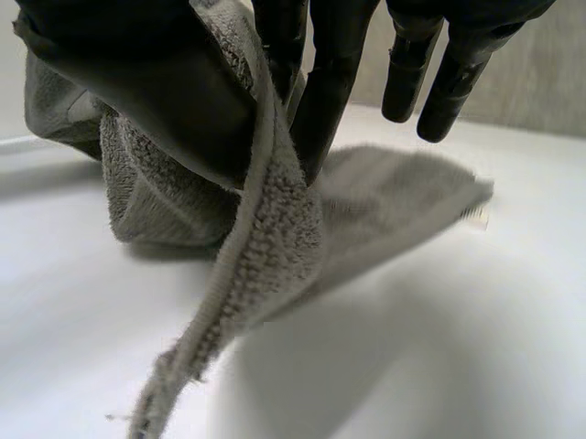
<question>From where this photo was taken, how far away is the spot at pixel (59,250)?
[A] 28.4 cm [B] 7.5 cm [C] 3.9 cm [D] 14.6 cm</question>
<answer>[A] 28.4 cm</answer>
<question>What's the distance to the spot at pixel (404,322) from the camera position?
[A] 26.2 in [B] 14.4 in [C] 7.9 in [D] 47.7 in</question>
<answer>[C] 7.9 in</answer>
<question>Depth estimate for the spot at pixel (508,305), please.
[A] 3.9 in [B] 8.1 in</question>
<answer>[B] 8.1 in</answer>
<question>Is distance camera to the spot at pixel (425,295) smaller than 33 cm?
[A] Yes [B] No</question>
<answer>[A] Yes</answer>
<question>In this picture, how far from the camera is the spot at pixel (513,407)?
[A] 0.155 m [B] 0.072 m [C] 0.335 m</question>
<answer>[A] 0.155 m</answer>
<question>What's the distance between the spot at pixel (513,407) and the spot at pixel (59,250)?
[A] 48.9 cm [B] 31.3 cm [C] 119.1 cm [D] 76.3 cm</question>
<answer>[B] 31.3 cm</answer>
